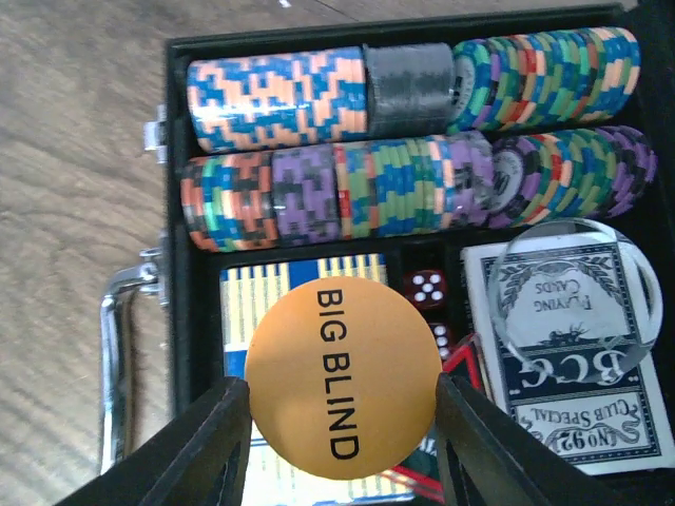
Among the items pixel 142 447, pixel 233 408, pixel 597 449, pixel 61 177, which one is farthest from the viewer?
pixel 61 177

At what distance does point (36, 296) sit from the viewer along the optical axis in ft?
0.624

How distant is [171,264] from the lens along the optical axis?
0.156 metres

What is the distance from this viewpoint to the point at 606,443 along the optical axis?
15.0cm

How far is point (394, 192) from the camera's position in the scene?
15.2cm

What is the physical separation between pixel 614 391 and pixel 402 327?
0.112m

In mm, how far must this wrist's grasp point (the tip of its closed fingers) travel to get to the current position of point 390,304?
25

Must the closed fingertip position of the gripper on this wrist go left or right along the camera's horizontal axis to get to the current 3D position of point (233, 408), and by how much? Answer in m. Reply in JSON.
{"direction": "left", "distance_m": 0.022}

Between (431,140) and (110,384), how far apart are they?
0.168 metres

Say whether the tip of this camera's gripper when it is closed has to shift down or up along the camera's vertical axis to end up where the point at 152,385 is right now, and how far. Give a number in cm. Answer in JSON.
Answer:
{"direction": "down", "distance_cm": 2.4}

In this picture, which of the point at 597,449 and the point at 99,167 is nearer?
the point at 597,449

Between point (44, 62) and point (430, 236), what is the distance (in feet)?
0.715

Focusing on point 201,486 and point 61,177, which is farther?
point 61,177

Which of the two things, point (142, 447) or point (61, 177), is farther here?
point (61, 177)

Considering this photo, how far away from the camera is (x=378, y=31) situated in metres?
0.178

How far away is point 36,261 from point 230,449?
0.556 feet

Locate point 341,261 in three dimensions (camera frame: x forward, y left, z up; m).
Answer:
(0.163, -0.002, -0.004)

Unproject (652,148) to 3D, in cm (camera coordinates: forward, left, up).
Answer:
(16.1, -12.6, 4.2)

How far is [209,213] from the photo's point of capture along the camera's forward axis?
0.500 feet

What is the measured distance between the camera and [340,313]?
9.5cm

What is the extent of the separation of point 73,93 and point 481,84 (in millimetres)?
200

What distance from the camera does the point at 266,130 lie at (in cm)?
16.6

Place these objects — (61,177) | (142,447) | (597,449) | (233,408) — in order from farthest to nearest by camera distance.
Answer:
(61,177), (597,449), (233,408), (142,447)

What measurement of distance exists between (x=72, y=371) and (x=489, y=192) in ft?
0.639

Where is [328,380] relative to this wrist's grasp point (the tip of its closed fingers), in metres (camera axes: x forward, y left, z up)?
(-0.004, 0.003, 0.006)

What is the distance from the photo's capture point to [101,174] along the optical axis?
0.661 feet

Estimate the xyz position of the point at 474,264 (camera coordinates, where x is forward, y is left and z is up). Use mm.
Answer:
(162, -55, -4)
